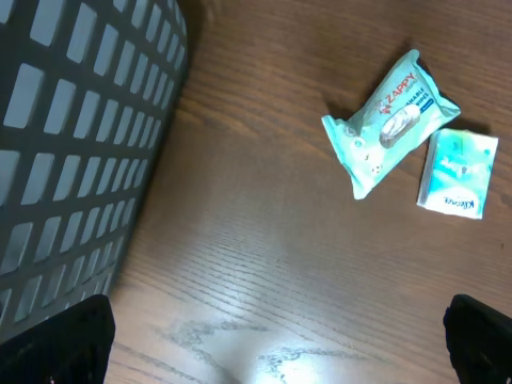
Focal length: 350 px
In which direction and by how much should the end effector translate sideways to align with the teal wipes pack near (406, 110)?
For the teal wipes pack near (406, 110): 11.2 cm to the right.
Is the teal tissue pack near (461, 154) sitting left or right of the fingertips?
Should be right.
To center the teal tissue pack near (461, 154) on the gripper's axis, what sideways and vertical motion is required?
The sideways and vertical offset from the gripper's axis to the teal tissue pack near (461, 154) is 16.3 cm to the right and 3.0 cm down.
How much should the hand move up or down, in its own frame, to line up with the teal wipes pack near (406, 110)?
Move 0.5 cm up.
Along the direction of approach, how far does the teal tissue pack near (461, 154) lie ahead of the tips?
21.7 cm along the approach axis.
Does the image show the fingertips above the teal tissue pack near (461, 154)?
No.
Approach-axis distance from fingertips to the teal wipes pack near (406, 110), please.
Still 22.7 cm.
